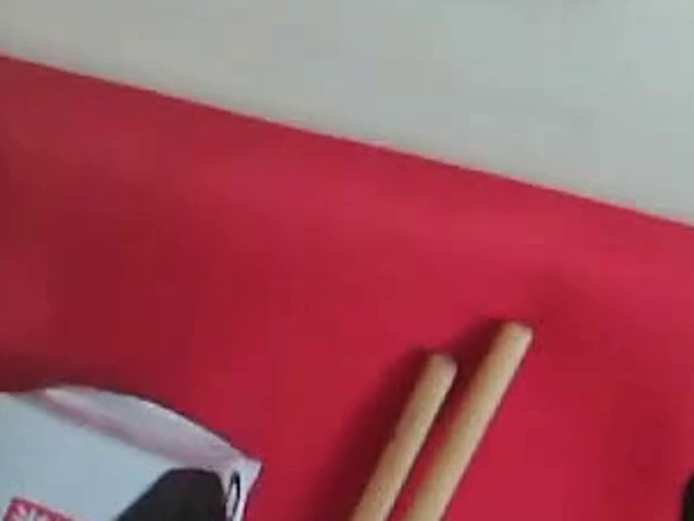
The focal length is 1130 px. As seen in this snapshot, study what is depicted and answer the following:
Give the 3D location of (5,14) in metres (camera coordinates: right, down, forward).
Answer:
(-0.080, -0.058, 0.276)

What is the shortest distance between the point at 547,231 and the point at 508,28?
5.0 cm

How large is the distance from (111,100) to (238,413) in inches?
2.93

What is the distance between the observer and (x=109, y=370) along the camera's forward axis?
257mm

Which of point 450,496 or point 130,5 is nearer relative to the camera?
point 450,496

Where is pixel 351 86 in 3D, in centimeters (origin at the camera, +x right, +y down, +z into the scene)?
(0.1, -4.0, 26.1)

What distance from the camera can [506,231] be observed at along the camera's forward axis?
9.51 inches

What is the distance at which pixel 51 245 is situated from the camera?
26.1 cm

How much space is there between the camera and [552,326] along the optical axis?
0.239 metres

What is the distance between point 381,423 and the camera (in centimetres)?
24.6

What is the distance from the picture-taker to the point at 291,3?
0.266m

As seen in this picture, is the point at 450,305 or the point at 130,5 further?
the point at 130,5

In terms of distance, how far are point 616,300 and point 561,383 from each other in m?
0.021

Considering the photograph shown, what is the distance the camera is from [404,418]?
24.1 centimetres

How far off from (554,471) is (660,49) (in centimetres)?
9.6

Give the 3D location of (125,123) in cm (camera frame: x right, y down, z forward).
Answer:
(-4.9, -3.0, 25.6)

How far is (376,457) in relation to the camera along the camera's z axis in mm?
246

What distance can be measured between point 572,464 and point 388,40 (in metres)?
0.104

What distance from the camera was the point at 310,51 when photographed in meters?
0.264

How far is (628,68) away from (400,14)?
0.176 feet

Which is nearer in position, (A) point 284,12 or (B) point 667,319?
(B) point 667,319
